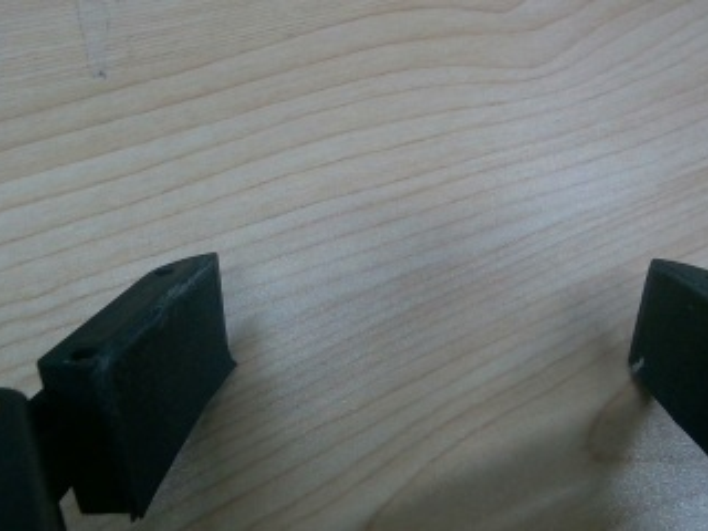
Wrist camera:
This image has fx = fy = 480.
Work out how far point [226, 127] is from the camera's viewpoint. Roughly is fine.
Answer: 0.13 meters
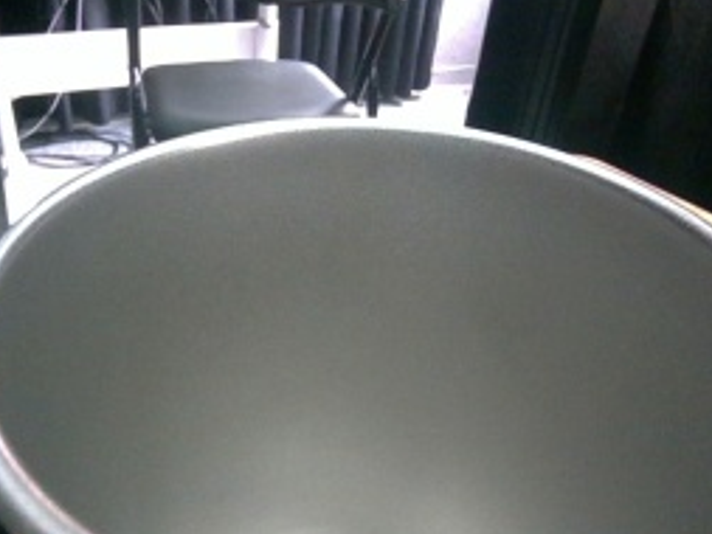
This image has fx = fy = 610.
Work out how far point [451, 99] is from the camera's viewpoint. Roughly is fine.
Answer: 2.49 meters
